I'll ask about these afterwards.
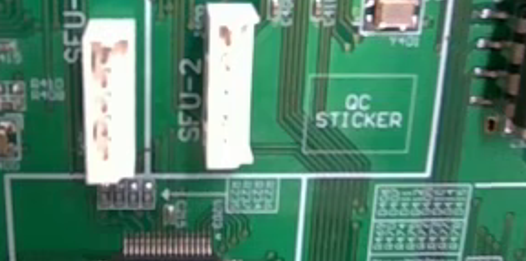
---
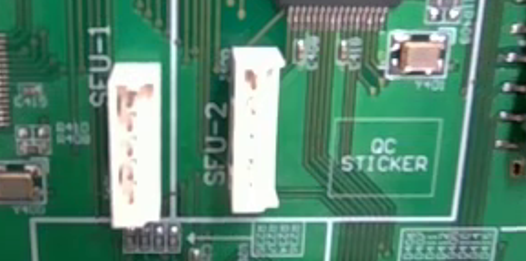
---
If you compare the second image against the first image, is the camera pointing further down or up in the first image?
down
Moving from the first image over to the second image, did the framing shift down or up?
up
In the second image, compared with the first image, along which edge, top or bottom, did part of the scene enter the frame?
top
